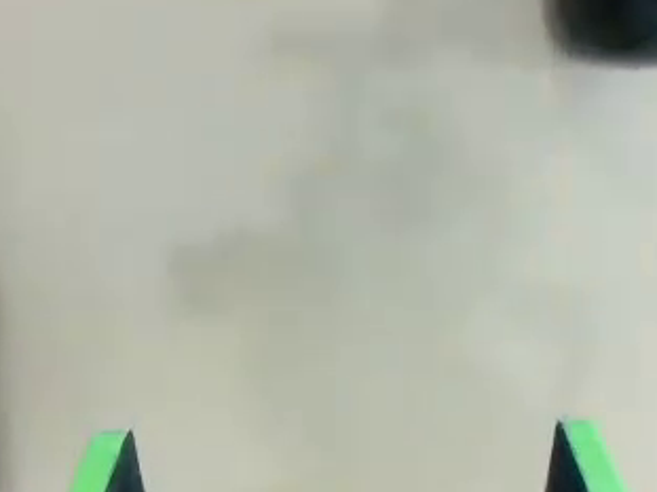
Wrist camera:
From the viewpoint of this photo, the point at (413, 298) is 14.9 inches away.
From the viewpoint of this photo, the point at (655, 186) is 15.6 inches away.
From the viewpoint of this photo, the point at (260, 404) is 14.7 inches away.
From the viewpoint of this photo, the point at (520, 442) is 15.9 inches away.
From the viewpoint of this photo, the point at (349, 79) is 14.0 inches away.
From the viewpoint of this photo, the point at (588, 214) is 15.4 inches away.
